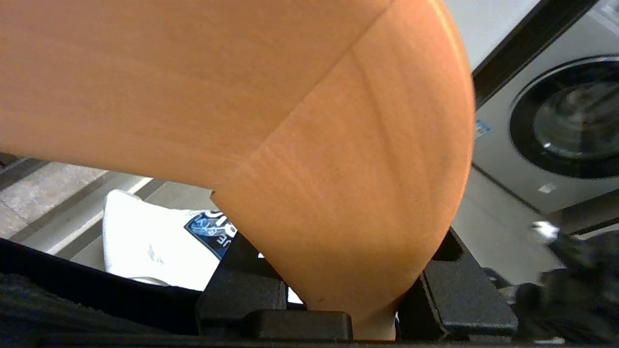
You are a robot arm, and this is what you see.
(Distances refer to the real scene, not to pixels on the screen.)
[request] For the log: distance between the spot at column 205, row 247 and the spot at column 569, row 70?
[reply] 115.1 cm
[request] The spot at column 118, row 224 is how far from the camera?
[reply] 59.4 cm
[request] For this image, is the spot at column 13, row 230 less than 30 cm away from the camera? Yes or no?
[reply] no
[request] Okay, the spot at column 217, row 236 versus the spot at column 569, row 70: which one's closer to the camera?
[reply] the spot at column 217, row 236
